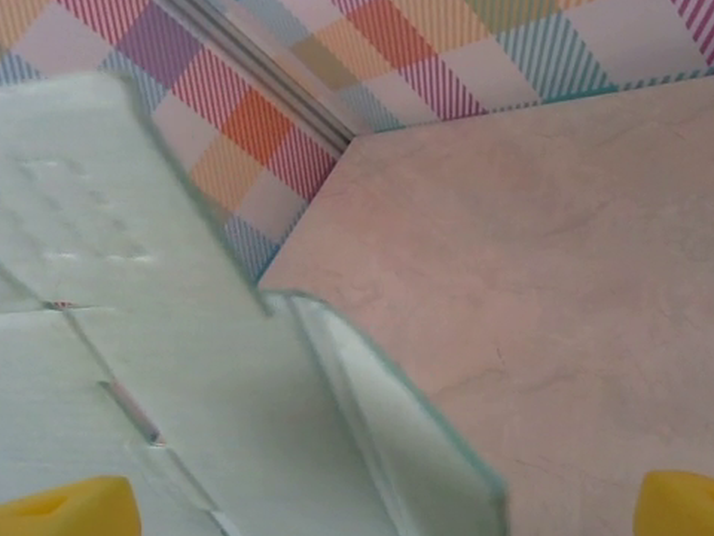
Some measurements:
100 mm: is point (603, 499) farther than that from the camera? Yes
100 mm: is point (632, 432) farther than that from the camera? Yes
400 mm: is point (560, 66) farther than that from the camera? Yes
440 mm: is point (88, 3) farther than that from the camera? Yes
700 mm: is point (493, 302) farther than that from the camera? No
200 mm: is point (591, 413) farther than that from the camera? Yes
